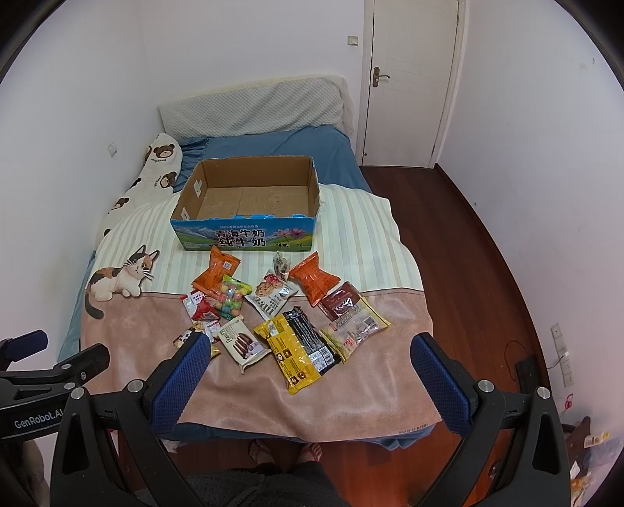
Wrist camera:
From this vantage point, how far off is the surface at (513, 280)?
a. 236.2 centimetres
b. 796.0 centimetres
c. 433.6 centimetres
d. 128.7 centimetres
d. 128.7 centimetres
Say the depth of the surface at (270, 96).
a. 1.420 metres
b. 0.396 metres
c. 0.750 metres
a. 1.420 metres
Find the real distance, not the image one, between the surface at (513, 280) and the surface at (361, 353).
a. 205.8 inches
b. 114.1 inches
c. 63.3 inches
c. 63.3 inches
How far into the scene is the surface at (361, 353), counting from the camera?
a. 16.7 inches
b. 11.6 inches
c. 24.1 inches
a. 16.7 inches
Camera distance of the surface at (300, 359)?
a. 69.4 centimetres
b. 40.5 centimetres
b. 40.5 centimetres
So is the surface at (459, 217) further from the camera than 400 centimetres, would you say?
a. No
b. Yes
a. No
